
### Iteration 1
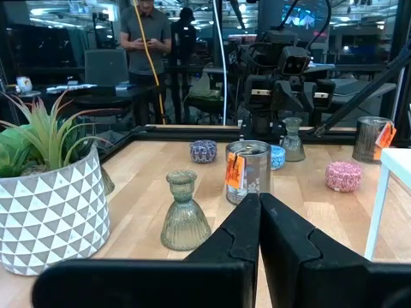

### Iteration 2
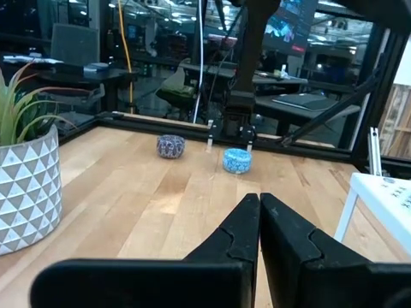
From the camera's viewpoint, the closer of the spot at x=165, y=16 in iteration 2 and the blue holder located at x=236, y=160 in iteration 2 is the blue holder located at x=236, y=160 in iteration 2.
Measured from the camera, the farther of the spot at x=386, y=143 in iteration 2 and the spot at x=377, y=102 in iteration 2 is the spot at x=386, y=143 in iteration 2.
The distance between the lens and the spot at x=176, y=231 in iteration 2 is 39 cm.
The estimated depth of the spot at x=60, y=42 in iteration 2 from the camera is 305 cm.
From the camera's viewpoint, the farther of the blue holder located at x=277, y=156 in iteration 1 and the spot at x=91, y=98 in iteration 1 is the spot at x=91, y=98 in iteration 1.
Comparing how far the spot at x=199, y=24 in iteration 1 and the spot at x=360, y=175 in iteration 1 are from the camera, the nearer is the spot at x=360, y=175 in iteration 1.
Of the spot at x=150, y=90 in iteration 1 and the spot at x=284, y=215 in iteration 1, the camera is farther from the spot at x=150, y=90 in iteration 1.
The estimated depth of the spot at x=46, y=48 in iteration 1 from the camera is 318 cm.
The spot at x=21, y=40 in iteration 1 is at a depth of 307 cm.
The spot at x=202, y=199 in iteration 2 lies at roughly 49 cm from the camera.
